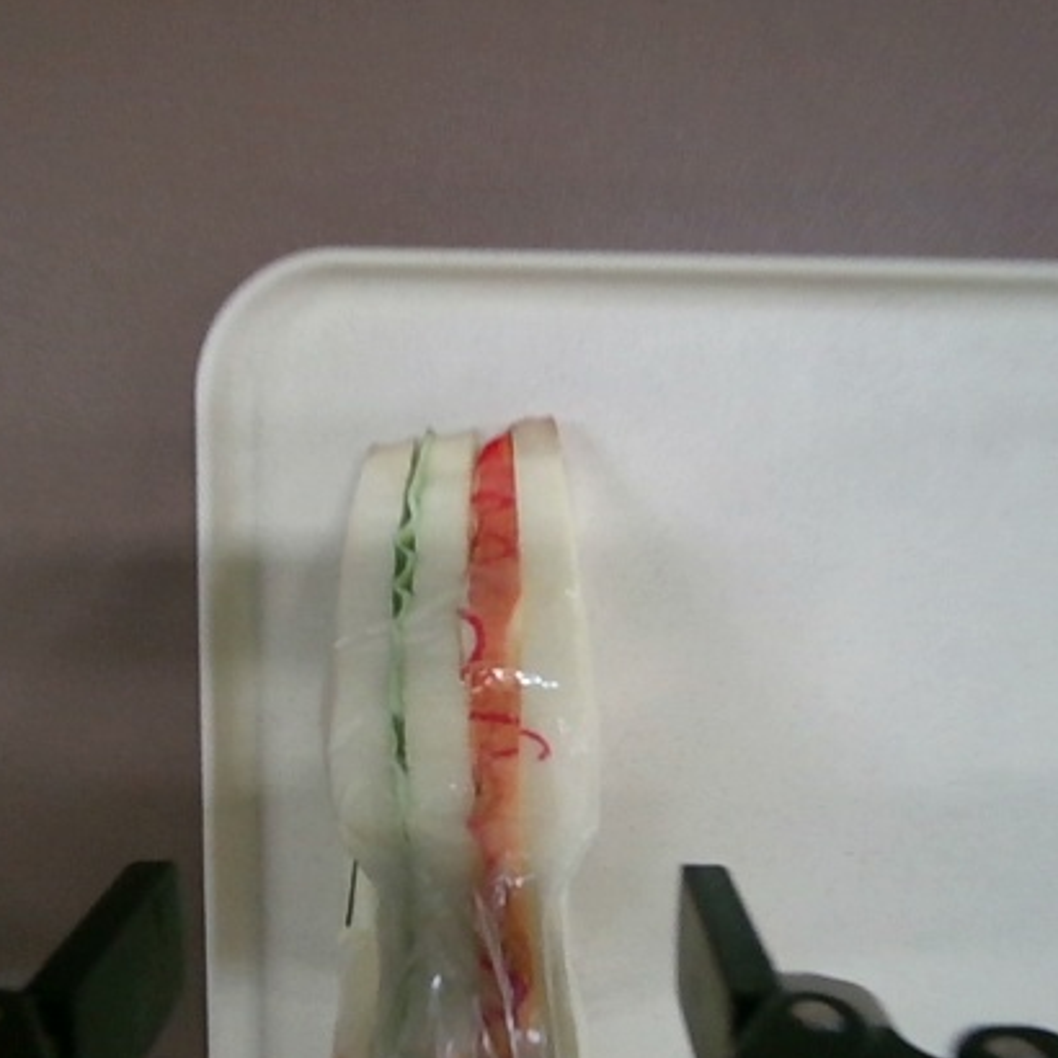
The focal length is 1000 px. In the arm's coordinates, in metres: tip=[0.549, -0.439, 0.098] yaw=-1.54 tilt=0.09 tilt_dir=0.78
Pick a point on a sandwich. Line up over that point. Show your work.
Sandwich: at (468, 788)
Where the gripper would land: (443, 867)
Offset right in the image ≈ 0.003 m
Offset up in the image ≈ 0.011 m
Image right, in the arm's axes = (cos(yaw), sin(yaw)) = (cos(-1.54), sin(-1.54)) = (0.031, -1.000)
Image up, in the arm's axes = (-sin(yaw), cos(yaw)) = (1.000, 0.031)
Move = offset right × image right + offset up × image up = 0.003 × (0.031, -1.000) + 0.011 × (1.000, 0.031) = (0.011, -0.003) m
Target = tip + move = (0.549, -0.439) + (0.011, -0.003) = (0.560, -0.442) m
Length of the move = √(0.011² + (-0.003)²) = 0.011 m
Lined up before the move (within 0.02 m)? 0.011 < 0.02, so yes
